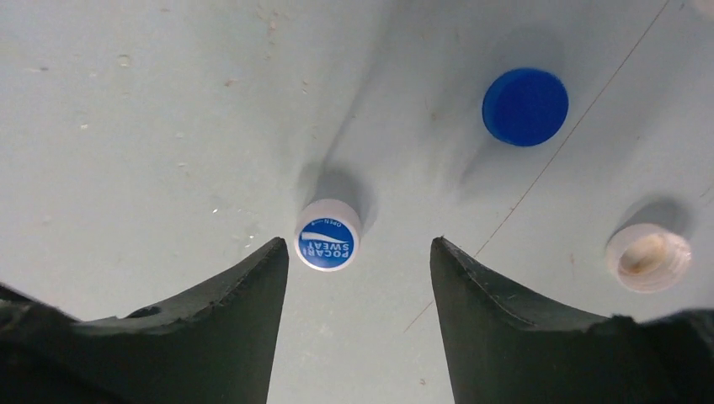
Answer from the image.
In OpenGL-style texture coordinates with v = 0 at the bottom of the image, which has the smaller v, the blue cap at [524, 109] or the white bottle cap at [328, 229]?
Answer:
the white bottle cap
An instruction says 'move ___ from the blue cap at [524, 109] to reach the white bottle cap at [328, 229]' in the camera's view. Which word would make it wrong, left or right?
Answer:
right
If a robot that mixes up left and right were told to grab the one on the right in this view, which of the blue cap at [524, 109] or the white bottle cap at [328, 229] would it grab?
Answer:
the white bottle cap
